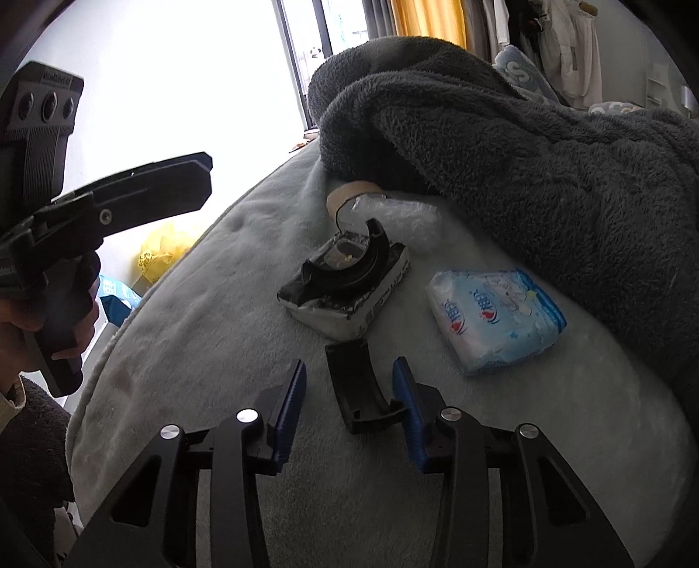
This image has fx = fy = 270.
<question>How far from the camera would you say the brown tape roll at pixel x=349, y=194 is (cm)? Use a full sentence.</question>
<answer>The z-distance from the camera to the brown tape roll at pixel x=349, y=194 is 17.6 centimetres.</answer>
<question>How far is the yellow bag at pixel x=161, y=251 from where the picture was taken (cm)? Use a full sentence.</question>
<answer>Relative to the camera, the yellow bag at pixel x=161, y=251 sits at a depth of 88.3 centimetres.</answer>
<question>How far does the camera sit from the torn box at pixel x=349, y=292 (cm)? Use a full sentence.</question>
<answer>Seen from the camera, the torn box at pixel x=349, y=292 lies at a depth of 14.3 centimetres.</answer>
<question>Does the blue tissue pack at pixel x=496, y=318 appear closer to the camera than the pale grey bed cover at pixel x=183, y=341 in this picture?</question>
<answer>yes</answer>
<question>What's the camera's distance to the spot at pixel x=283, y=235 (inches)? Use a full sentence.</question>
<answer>Looking through the camera, the spot at pixel x=283, y=235 is about 8.3 inches away.</answer>
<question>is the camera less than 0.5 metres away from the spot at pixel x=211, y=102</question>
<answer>no</answer>
